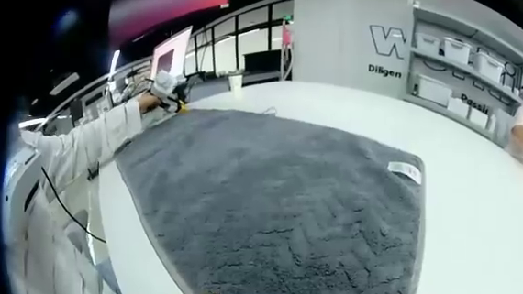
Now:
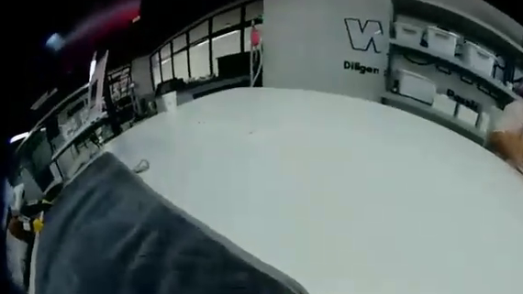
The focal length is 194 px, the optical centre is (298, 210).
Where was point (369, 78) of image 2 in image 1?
[391, 81]
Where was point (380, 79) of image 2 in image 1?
[401, 82]
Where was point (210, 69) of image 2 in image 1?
[236, 64]
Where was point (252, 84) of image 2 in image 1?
[284, 80]
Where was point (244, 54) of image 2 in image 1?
[271, 52]
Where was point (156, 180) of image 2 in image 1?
[294, 117]
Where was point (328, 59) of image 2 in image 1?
[353, 61]
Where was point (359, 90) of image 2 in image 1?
[382, 91]
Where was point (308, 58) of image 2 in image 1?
[335, 59]
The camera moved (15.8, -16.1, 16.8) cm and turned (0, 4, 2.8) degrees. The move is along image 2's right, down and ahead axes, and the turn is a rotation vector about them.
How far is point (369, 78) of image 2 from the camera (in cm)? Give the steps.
In image 1: (391, 81)
Lens distortion: too large to triangulate
Depth by eye ≈ 212.0 cm
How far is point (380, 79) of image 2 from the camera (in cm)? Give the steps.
In image 1: (401, 82)
Lens distortion: too large to triangulate
Depth by eye ≈ 205.3 cm
